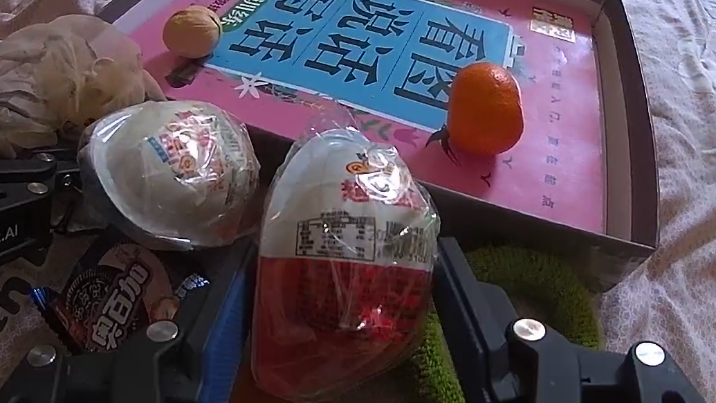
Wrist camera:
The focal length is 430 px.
**Find the distance between the wrapped toy egg at (344, 257) and the camera. (Unit: inches) No need to be exact. Digits only.**
4

